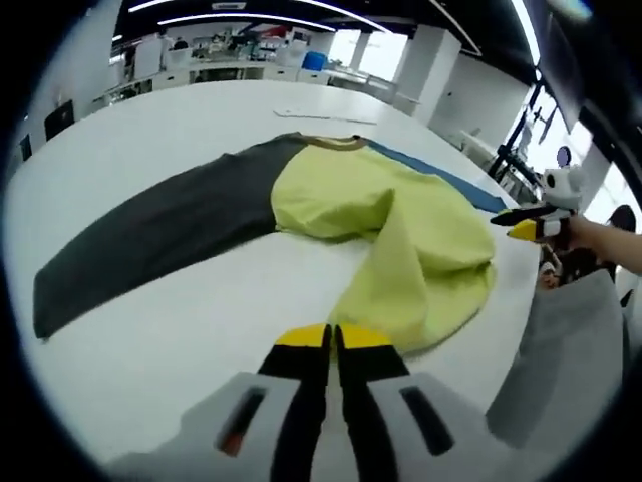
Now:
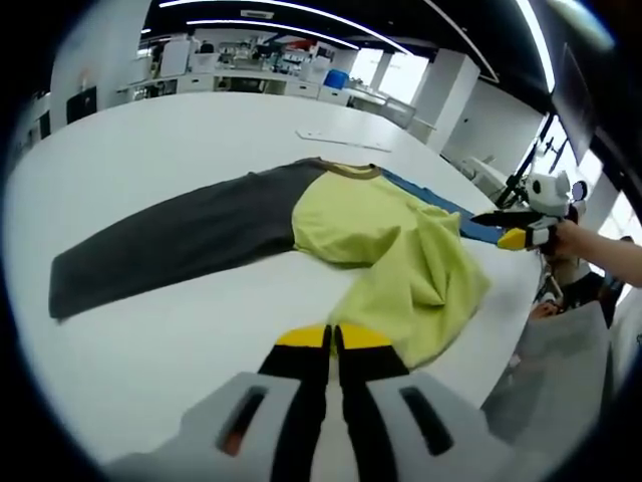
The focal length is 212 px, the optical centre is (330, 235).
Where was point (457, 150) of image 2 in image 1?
[444, 123]
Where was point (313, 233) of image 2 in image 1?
[297, 210]
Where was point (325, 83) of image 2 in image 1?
[303, 66]
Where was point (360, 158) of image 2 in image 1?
[343, 130]
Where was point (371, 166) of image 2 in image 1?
[355, 137]
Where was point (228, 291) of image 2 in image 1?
[205, 283]
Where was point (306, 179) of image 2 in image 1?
[285, 155]
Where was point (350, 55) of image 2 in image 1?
[327, 38]
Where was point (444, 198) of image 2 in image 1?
[436, 166]
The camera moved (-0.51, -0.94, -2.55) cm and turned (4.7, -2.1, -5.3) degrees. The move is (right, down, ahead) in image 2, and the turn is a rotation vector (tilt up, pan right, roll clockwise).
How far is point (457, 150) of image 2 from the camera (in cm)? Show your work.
Same point in image 1: (444, 123)
Lens distortion: too large to triangulate
Depth by eye: about 419.3 cm
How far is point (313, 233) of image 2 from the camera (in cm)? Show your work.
Same point in image 1: (297, 210)
Lens distortion: small
With the camera's turn undone = (297, 210) rotated by (-4.7, 2.1, 5.3) degrees = (307, 225)
Disparity in y = 225 - 233 = -8 px, too small to triangulate
Depth by eye: about 22.9 cm
